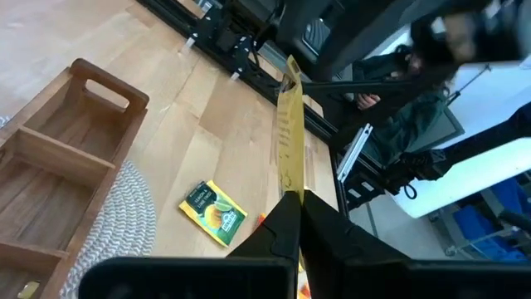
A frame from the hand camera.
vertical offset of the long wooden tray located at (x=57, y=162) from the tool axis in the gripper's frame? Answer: Move 0.026m down.
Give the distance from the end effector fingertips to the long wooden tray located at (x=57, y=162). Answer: Distance is 0.210m.
